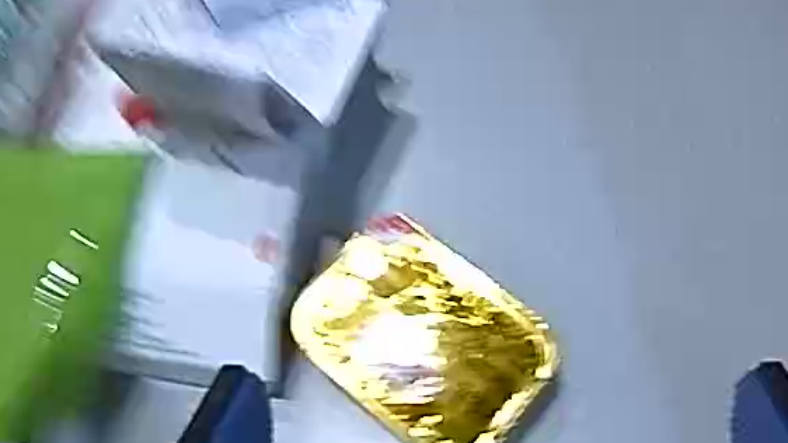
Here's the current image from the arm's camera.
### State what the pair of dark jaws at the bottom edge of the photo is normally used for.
Gripping and picking up objects.

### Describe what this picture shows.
A gripper's dark blue fingertips reach over a pale grey surface holding a shiny gold item, with blurry white boxes and a bright green object to the left.

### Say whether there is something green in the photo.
Yes, there is a bright green object at the left.

### How wide is the gold foil packet at pixel (425,349) where the fingers would close on it? Tell me briefly.
Best guess: 5.1 cm.

